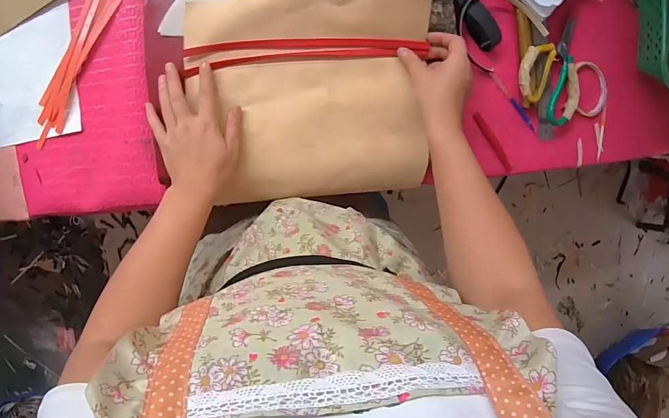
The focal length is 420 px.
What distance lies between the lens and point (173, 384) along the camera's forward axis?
0.202m

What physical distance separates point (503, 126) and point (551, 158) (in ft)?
0.351

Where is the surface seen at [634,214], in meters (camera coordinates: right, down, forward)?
(1.325, 0.071, 1.476)

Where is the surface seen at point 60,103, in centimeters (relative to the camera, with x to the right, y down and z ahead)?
(-37.5, -13.9, 46.9)

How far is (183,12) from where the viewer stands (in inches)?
17.37

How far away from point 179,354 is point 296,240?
23.3 cm

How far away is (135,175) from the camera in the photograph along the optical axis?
1.668 feet

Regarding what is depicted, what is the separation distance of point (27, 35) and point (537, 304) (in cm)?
71.6

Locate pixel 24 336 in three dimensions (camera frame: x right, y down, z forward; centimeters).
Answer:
(-131.7, 61.8, 139.3)

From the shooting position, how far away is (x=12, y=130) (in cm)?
47.0

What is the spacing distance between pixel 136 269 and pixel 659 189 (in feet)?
6.590

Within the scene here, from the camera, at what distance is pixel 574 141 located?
0.586 meters

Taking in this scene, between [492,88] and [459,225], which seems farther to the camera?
[492,88]

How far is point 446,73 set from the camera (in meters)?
0.444

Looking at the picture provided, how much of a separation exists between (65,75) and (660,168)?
211.1 cm

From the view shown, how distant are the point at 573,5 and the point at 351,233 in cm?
49.7

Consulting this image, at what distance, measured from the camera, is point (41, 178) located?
496mm

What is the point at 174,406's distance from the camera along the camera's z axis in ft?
0.620

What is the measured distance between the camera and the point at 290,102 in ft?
1.599
